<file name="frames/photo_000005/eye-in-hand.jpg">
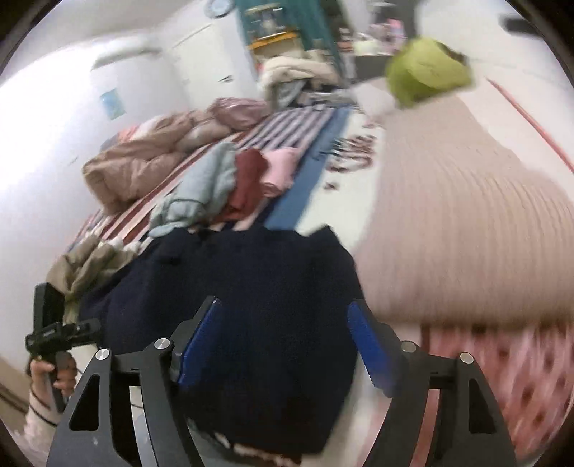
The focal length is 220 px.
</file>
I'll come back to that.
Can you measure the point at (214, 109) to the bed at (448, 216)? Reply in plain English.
The vector from the point at (214, 109) to the bed at (448, 216) has a length of 1.146 m.
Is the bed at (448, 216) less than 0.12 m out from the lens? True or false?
false
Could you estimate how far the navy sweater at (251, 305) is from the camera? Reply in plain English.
The navy sweater at (251, 305) has a depth from the camera of 0.224 m.
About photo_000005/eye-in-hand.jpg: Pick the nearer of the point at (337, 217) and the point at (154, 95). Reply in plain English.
Between the point at (337, 217) and the point at (154, 95), the one closer to the camera is the point at (337, 217).
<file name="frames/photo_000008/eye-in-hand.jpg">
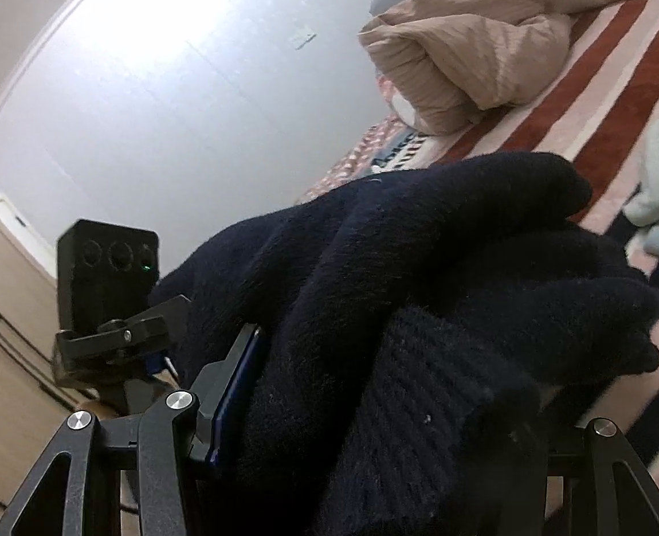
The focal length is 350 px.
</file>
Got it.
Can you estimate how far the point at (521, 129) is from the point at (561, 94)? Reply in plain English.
The direct distance between the point at (561, 94) and the point at (521, 129) works out to 0.108 m.
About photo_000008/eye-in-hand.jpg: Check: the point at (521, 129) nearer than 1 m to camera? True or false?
true
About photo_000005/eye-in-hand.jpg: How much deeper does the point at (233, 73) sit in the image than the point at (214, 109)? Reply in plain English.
Taking the point at (214, 109) as the reference, the point at (233, 73) is farther away by 1.450 m.
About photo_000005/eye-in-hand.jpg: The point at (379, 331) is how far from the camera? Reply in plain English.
By my estimate, the point at (379, 331) is 0.082 m from the camera.
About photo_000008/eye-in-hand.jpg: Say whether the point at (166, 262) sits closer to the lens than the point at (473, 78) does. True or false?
false
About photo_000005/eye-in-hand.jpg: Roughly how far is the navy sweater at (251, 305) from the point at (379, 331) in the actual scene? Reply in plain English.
distance from the navy sweater at (251, 305) to the point at (379, 331) is roughly 0.162 m
